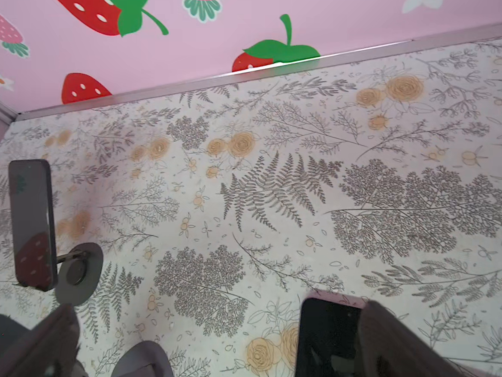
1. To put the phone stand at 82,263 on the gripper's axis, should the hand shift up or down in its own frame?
down
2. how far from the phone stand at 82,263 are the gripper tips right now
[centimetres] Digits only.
40
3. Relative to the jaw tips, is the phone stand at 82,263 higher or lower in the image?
higher
